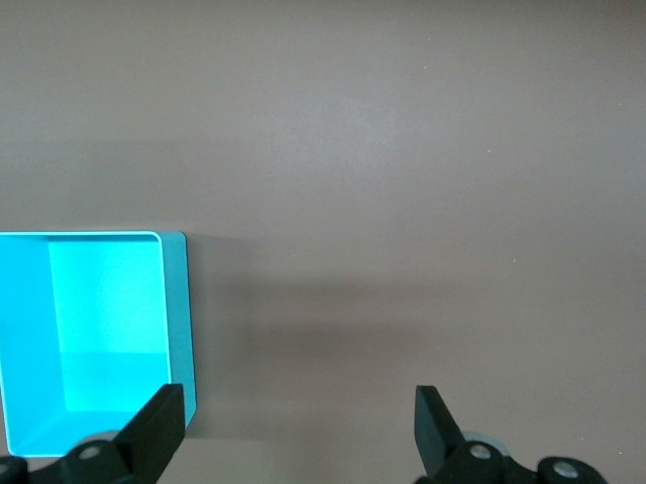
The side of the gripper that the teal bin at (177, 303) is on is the left.
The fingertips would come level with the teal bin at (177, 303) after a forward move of 394 millimeters.
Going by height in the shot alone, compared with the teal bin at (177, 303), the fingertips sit lower.
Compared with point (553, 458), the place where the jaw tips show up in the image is higher.
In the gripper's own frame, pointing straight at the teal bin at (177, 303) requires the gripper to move down.
